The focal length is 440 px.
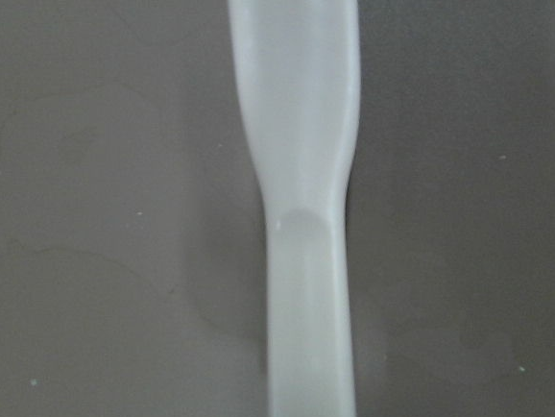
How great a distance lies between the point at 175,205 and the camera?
0.20 meters

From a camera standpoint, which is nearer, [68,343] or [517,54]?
[517,54]

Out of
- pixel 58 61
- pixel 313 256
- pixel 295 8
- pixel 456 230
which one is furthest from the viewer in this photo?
pixel 58 61

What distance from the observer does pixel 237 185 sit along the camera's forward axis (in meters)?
0.19

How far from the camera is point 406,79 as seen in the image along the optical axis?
0.18 m

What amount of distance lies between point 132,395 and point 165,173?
0.10 meters

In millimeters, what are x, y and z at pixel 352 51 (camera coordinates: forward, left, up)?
(141, -24, 50)

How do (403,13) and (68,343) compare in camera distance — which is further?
(68,343)

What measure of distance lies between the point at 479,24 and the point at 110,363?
216 mm

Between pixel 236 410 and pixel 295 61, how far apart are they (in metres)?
0.15

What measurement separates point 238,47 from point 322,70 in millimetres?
28

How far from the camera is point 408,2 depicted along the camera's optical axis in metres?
0.17

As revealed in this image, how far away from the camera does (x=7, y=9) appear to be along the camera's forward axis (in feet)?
0.67

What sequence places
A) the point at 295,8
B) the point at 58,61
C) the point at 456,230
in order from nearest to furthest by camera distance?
1. the point at 295,8
2. the point at 456,230
3. the point at 58,61

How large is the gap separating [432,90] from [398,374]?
11.8 centimetres

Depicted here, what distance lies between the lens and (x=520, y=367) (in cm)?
17.8

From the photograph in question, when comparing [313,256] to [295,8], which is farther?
[313,256]

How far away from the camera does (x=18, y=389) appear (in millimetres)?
219

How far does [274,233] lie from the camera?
6.31 inches

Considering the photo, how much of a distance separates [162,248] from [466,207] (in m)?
0.13

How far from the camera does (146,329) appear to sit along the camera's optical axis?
0.20 metres

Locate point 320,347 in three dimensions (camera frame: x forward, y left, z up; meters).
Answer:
(0.158, -0.015, -0.049)

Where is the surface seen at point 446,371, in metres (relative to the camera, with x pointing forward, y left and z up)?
(0.183, -0.071, -0.068)
